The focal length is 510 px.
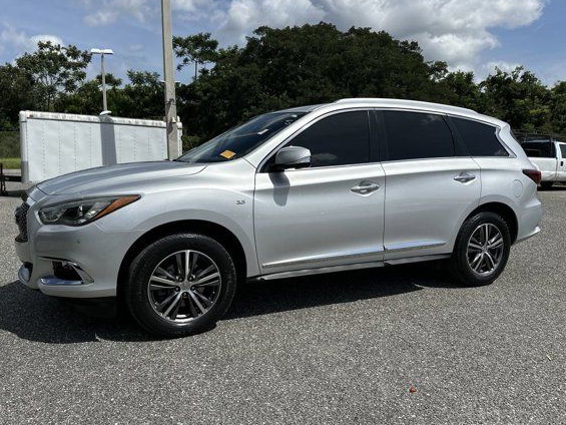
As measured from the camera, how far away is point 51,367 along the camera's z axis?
3221 mm

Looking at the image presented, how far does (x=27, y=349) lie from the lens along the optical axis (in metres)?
3.49

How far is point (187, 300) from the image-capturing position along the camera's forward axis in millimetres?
3698

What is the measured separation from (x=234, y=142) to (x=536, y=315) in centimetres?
296

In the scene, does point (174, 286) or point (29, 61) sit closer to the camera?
point (174, 286)

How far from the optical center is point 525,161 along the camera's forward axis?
5341mm

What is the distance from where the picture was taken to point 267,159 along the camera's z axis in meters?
4.00

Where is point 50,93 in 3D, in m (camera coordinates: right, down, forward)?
(-24.70, -12.61, 53.94)

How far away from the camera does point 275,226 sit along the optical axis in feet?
12.8

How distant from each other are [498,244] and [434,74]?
4159cm

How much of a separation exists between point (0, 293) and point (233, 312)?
7.54 ft

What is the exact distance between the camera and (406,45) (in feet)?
134

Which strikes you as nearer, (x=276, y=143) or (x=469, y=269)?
(x=276, y=143)

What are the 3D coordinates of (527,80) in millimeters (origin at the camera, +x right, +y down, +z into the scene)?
(19377, -10442, 40987)

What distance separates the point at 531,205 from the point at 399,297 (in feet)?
5.83

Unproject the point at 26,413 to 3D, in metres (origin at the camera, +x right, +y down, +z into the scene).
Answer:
(-1.37, 1.07, 2.68)

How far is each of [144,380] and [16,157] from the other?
42.5m

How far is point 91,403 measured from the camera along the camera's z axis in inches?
110

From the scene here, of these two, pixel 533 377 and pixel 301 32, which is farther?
pixel 301 32

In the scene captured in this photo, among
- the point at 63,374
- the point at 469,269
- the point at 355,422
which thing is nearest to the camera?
the point at 355,422

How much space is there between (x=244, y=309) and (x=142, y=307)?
3.64 feet

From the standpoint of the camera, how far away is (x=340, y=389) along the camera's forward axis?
2987 mm

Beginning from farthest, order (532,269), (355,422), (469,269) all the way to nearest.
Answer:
1. (532,269)
2. (469,269)
3. (355,422)
